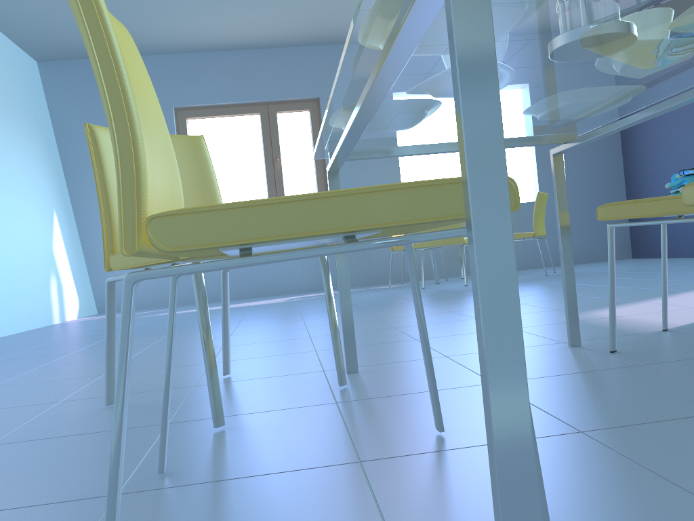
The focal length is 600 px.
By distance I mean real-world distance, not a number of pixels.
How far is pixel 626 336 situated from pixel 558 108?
0.83 m

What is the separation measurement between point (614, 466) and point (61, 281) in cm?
517

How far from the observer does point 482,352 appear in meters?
0.46

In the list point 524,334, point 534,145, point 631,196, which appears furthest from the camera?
point 631,196

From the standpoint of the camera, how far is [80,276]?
5.67 m

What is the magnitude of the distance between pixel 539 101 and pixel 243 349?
150cm

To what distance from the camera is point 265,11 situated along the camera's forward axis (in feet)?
17.1

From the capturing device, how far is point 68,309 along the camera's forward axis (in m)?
5.22

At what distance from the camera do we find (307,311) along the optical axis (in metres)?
3.73

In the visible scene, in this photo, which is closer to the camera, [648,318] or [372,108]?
[372,108]

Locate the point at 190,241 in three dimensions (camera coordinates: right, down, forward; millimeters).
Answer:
(-155, -18, 596)

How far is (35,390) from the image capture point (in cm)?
182

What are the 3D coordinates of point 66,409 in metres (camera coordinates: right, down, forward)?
(-0.70, 0.37, 1.50)

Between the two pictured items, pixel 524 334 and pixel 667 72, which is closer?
pixel 667 72

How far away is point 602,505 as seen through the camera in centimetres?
68

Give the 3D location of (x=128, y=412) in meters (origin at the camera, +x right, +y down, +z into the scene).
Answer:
(-0.51, 0.35, 1.40)

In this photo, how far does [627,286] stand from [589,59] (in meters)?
2.70

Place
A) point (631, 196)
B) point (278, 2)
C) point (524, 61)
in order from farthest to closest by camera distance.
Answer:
1. point (631, 196)
2. point (278, 2)
3. point (524, 61)

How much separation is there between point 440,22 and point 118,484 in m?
0.62

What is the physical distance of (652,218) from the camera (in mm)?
6097

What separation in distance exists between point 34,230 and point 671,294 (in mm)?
4516

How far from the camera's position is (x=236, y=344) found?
246 centimetres
